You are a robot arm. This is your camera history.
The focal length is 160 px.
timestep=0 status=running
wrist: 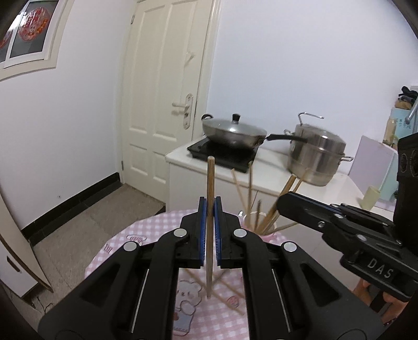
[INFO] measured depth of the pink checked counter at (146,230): 38.2 centimetres
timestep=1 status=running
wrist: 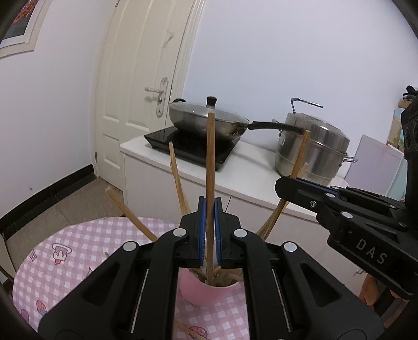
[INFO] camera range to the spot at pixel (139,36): 78.1 centimetres
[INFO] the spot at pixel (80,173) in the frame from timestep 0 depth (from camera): 112.6 centimetres
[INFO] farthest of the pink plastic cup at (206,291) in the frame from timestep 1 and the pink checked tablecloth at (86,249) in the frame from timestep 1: the pink checked tablecloth
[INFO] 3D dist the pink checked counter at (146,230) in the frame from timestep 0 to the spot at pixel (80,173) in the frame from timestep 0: 126.1 centimetres
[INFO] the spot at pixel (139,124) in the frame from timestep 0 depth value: 129.5 centimetres
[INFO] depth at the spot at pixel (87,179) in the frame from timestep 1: 131.8 centimetres
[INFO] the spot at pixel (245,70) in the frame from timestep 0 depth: 85.5 centimetres
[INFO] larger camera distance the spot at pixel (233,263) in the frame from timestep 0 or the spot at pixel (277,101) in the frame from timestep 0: the spot at pixel (277,101) in the frame from timestep 0
